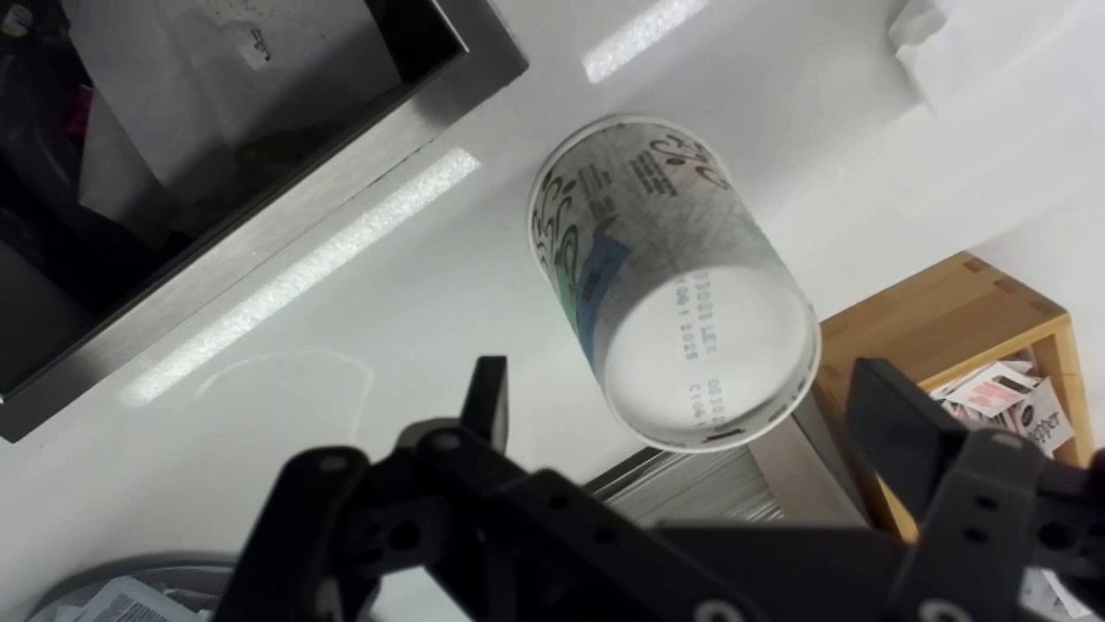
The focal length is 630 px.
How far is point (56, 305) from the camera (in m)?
0.331
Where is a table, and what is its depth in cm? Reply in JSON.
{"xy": [432, 285], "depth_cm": 27.6}
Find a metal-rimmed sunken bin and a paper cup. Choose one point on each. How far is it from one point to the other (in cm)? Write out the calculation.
Metal-rimmed sunken bin: at (267, 226), depth ≈ 25.5 cm
Paper cup: at (673, 285), depth ≈ 15.8 cm
Gap across the image ≈ 14.8 cm
Depth gap = 25.5 − 15.8 = 9.7 cm
Distance = √(gap across the image² + depth gap²) = √(14.8² + 9.7²) = 17.7 cm
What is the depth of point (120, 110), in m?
0.377
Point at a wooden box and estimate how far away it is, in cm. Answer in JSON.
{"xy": [933, 323], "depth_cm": 26.7}
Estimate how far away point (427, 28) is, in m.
0.235
